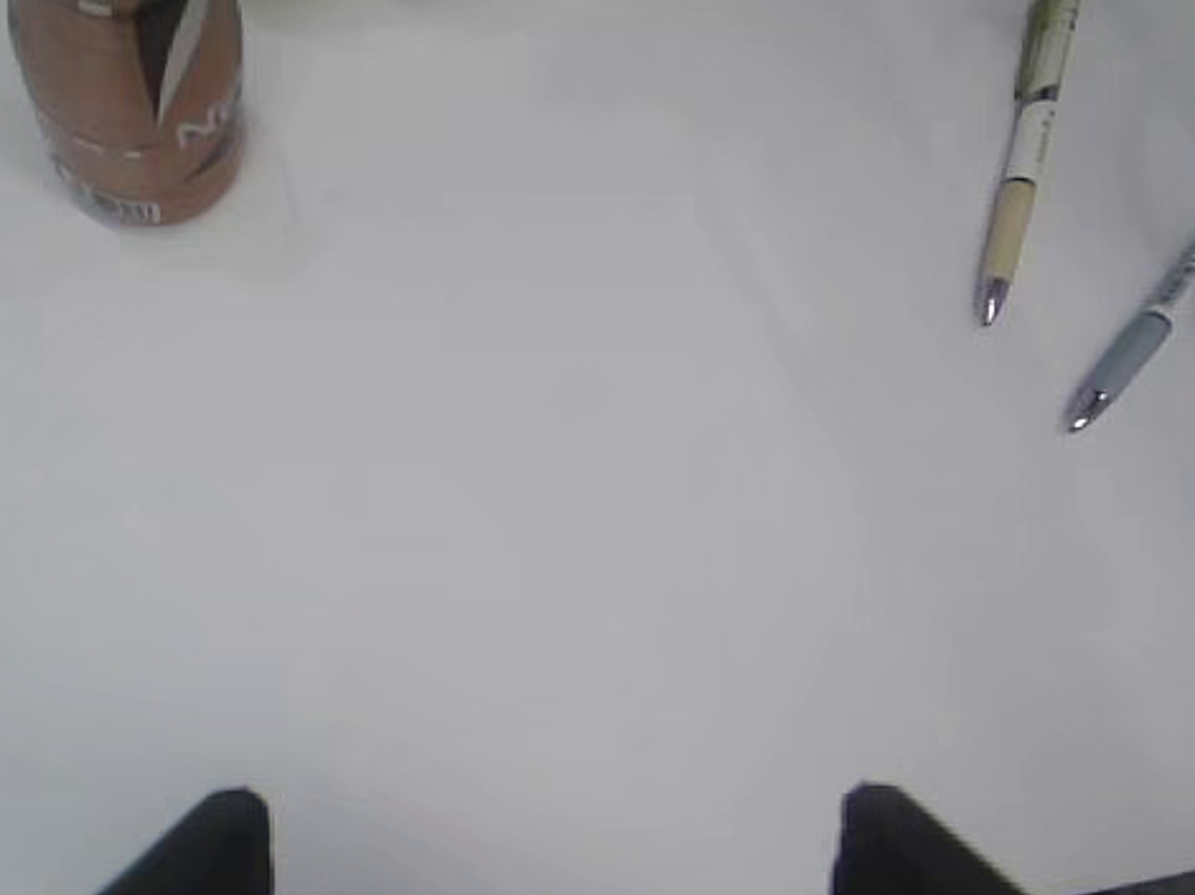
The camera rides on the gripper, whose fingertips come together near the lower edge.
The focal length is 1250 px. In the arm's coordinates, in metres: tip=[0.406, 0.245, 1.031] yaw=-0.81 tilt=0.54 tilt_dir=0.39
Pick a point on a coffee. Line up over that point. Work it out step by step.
Coffee: at (125, 95)
Spot straight below the gripper: (353, 765)
Error right in the picture ~ -0.065 m
Error up in the picture ~ 0.164 m
Picture right, in the arm's axes = (cos(yaw), sin(yaw)) = (cos(-0.81), sin(-0.81)) = (0.689, -0.724)
Picture up, in the arm's axes = (-sin(yaw), cos(yaw)) = (0.724, 0.689)
Move = error right * picture right + error up * picture up = -0.065 * (0.689, -0.724) + 0.164 * (0.724, 0.689) = (0.074, 0.160) m
New position = tip + move = (0.406, 0.245) + (0.074, 0.160) = (0.480, 0.405) m
Distance to move = sqrt(0.074**2 + 0.160**2) = 0.176 m
Already lined up (within 0.02 m)? 0.176 >= 0.02, so no
